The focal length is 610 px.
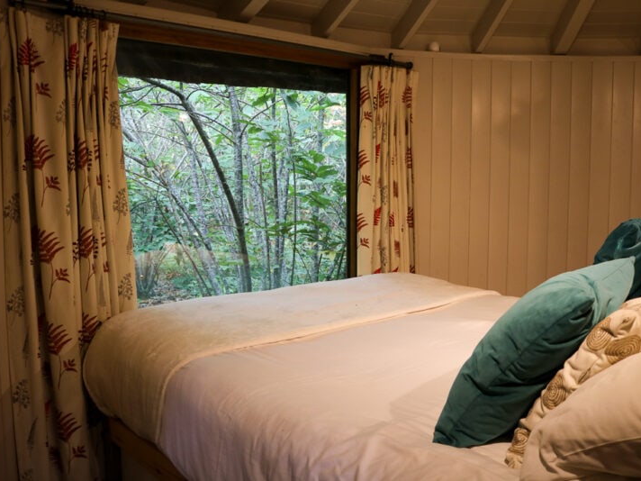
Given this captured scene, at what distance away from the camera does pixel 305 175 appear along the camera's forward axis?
3935 millimetres

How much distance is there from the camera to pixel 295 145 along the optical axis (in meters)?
3.89

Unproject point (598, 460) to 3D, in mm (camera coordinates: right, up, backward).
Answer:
(429, -340, -937)

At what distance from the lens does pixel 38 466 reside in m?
2.57

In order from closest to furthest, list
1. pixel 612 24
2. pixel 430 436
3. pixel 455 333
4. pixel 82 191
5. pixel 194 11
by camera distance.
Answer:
1. pixel 430 436
2. pixel 455 333
3. pixel 82 191
4. pixel 194 11
5. pixel 612 24

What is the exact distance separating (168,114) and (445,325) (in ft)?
6.30

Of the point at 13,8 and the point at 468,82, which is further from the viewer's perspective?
the point at 468,82

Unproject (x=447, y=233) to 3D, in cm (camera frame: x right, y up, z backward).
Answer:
(88, 5, -423)

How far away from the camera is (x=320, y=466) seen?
137 cm

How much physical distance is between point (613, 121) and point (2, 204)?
12.3 ft

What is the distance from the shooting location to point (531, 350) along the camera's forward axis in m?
1.23

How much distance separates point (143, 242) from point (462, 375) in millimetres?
2317

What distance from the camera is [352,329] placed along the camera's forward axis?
2371 mm

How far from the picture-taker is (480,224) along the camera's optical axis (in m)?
4.26

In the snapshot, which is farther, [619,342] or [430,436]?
[430,436]

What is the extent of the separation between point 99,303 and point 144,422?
79 cm

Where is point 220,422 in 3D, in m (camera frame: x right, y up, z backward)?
(-0.28, -0.50, -1.69)

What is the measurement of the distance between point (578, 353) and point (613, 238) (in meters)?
0.95

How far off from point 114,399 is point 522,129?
10.5ft

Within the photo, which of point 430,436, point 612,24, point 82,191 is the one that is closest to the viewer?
point 430,436

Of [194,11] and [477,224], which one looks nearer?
[194,11]

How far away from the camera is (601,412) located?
94 cm

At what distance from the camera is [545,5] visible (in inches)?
156
